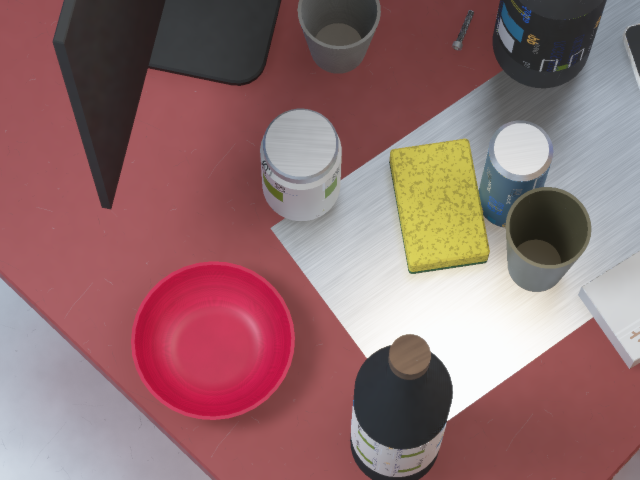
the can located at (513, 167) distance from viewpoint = 1.77 m
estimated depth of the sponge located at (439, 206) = 1.87 m
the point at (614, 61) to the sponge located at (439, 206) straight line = 0.22 m
